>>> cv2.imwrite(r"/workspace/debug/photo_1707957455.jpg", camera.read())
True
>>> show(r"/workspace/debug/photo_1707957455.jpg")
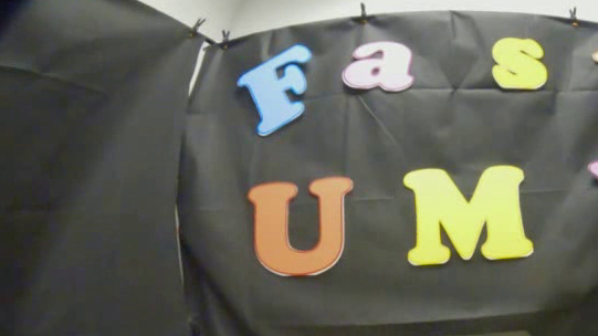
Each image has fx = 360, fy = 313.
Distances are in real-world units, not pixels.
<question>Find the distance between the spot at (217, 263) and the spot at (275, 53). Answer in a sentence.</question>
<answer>It comes to 87.9 centimeters.</answer>
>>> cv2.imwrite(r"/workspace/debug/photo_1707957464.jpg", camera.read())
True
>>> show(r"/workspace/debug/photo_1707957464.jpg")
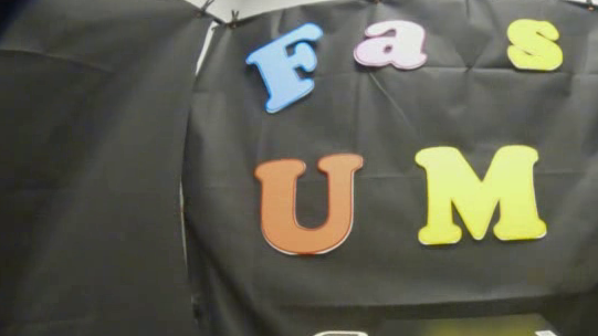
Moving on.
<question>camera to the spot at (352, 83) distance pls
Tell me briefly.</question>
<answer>112.3 centimeters from the camera.</answer>
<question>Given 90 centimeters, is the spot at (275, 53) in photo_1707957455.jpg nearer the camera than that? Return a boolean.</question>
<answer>false</answer>
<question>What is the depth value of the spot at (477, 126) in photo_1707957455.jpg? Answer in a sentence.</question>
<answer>The spot at (477, 126) in photo_1707957455.jpg sits about 98.5 centimeters away.</answer>
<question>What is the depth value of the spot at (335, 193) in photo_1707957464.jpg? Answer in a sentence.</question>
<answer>It's roughly 99.9 centimeters from the lens.</answer>
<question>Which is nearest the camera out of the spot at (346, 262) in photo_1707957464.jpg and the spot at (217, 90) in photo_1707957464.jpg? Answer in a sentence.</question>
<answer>I'd say the spot at (346, 262) in photo_1707957464.jpg.</answer>
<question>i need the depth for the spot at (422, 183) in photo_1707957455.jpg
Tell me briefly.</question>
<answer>Roughly 97.2 centimeters.</answer>
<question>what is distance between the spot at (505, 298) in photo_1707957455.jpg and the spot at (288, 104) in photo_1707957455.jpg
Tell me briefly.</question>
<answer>approx 97.0 centimeters</answer>
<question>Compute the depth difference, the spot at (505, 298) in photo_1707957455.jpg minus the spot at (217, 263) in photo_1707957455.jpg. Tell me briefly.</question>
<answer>Close to -32.1 centimeters.</answer>
